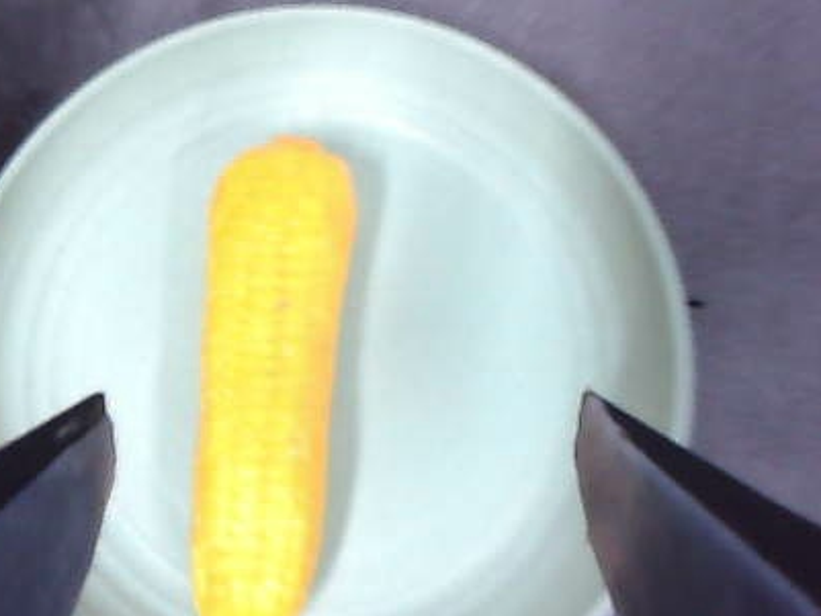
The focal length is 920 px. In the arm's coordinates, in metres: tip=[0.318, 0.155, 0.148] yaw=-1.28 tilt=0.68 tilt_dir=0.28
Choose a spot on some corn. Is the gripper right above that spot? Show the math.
Corn: pixel (283, 199)
Where the gripper would land: (339, 473)
Gap right in the image ≈ -0.015 m
Gap up in the image ≈ 0.067 m
Image right, in the arm's axes = (cos(yaw), sin(yaw)) = (cos(-1.28), sin(-1.28)) = (0.287, -0.958)
Image up, in the arm's axes = (-sin(yaw), cos(yaw)) = (0.958, 0.287)
Move = gap right × image right + gap up × image up = -0.015 × (0.287, -0.958) + 0.067 × (0.958, 0.287) = (0.060, 0.034) m
New position = tip + move = (0.318, 0.155) + (0.060, 0.034) = (0.378, 0.189) m
Distance to move = √(0.060² + 0.034²) = 0.069 m
Lined up (within 0.02 m)? 0.069 ≥ 0.02, so no
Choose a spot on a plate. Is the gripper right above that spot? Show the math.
Plate: pixel (516, 283)
Where the gripper would land: (339, 473)
Gap right in the image ≈ 0.052 m
Gap up in the image ≈ 0.054 m
Image right, in the arm's axes = (cos(yaw), sin(yaw)) = (cos(-1.28), sin(-1.28)) = (0.287, -0.958)
Image up, in the arm's axes = (-sin(yaw), cos(yaw)) = (0.958, 0.287)
Move = gap right × image right + gap up × image up = 0.052 × (0.287, -0.958) + 0.054 × (0.958, 0.287) = (0.067, -0.034) m
New position = tip + move = (0.318, 0.155) + (0.067, -0.034) = (0.385, 0.121) m
Distance to move = √(0.067² + (-0.034)²) = 0.075 m
Lined up (within 0.02 m)? 0.075 ≥ 0.02, so no
